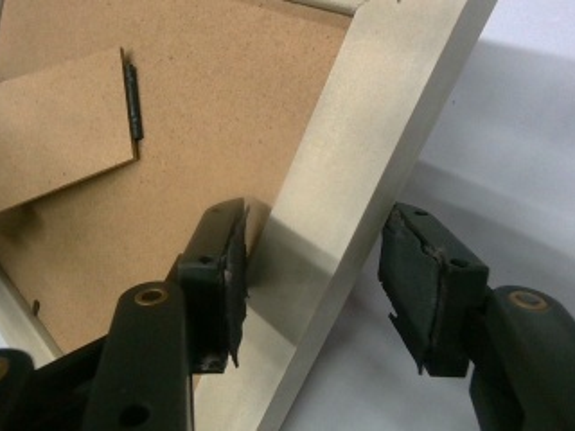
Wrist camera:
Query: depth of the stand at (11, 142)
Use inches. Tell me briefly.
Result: Maybe 6.1 inches.
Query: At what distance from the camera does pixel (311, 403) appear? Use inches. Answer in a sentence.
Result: I'd estimate 5.5 inches.
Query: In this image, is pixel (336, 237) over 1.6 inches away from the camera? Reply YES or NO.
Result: YES.
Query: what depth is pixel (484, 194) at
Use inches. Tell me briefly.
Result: Roughly 5.5 inches.
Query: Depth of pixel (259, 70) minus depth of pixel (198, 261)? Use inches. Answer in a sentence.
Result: Pixel (259, 70) sits 1.6 inches further back.
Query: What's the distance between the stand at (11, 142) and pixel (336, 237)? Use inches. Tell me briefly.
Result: Best guess: 5.7 inches.
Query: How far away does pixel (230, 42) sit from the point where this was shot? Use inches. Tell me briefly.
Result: About 4.8 inches.
